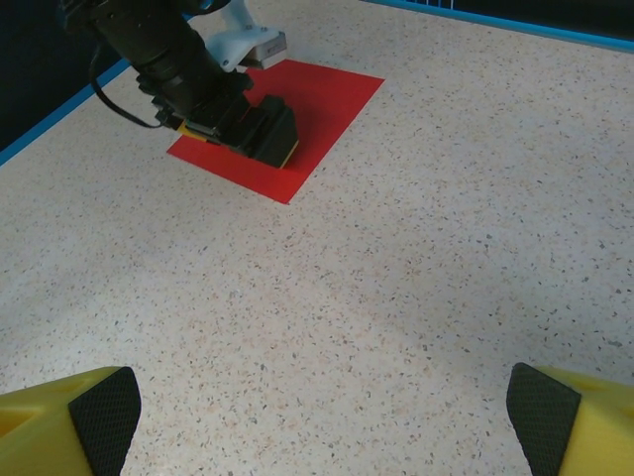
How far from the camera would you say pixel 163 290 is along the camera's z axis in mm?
364

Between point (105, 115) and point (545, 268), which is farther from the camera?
point (105, 115)

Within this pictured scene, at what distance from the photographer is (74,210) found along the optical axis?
0.459 meters

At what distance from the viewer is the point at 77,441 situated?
72 millimetres

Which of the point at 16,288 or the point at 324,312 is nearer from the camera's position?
the point at 324,312

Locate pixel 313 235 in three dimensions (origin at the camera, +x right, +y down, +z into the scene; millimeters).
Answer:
(-4, -6, 355)

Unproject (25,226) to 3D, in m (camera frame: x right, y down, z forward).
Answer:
(-0.357, -0.019, 0.467)

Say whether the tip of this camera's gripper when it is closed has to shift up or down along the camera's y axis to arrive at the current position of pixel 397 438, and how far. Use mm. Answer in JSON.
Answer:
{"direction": "down", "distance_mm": 94}

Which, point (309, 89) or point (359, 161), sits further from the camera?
point (309, 89)

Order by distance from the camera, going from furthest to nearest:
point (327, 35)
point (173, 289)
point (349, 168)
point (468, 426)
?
point (327, 35) > point (349, 168) > point (173, 289) > point (468, 426)

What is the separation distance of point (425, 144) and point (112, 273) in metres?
0.339

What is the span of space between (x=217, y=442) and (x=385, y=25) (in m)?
0.510

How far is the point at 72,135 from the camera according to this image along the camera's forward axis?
21.65 inches

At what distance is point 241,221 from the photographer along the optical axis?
385 millimetres

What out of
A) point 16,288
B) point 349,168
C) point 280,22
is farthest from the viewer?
point 280,22

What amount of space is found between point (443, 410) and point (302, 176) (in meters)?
0.249

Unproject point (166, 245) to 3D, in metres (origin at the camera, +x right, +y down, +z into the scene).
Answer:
(-0.154, 0.003, 0.393)

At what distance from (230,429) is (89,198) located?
1.104 ft

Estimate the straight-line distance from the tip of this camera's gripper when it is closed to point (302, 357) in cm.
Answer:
21.2

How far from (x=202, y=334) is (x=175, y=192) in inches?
7.02

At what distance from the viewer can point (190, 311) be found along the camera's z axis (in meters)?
0.344

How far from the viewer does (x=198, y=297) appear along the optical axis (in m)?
0.350

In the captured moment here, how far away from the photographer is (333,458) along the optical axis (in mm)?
256

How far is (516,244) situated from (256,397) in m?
0.233

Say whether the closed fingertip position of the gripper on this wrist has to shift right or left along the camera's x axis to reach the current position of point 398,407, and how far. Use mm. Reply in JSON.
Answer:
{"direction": "right", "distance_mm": 53}

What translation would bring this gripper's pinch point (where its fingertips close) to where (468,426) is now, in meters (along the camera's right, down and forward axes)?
(0.094, 0.084, 0.153)

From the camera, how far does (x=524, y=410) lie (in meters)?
0.087
